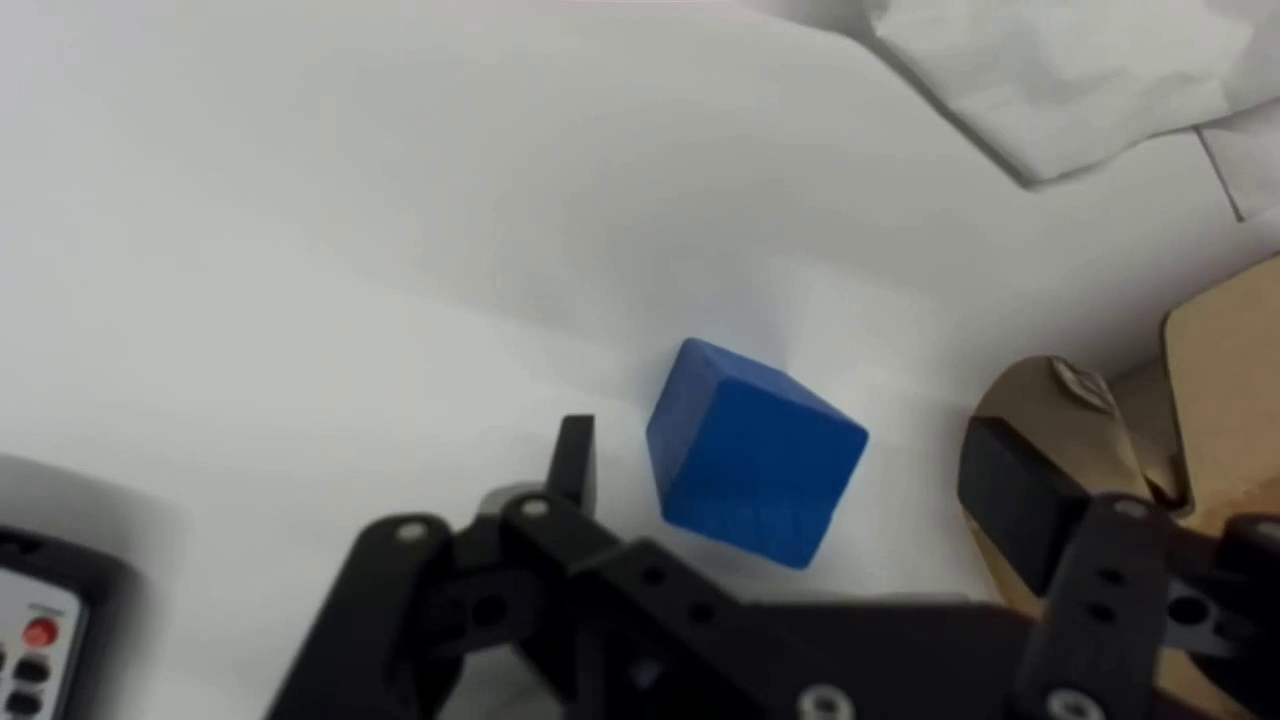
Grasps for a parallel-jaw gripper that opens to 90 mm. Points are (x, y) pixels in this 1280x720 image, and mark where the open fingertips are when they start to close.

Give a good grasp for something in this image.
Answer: [[675, 586], [802, 272]]

